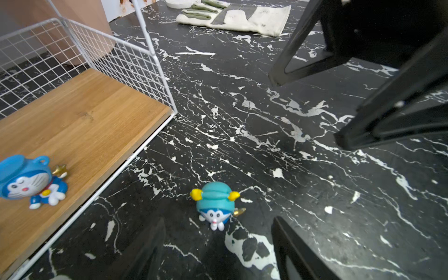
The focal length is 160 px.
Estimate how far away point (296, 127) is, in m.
0.194
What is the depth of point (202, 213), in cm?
12.3
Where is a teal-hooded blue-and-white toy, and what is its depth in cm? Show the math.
Location: (215, 198)
Edges: (193, 189), (231, 215)
Size in the image = √((231 - 193)² + (215 - 189)²) = 46 px
True size ≈ 3.5 cm
Depth = focal length × true size / size in the image = 160 × 3.5 / 46 = 12.2 cm
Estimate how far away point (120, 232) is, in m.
0.138
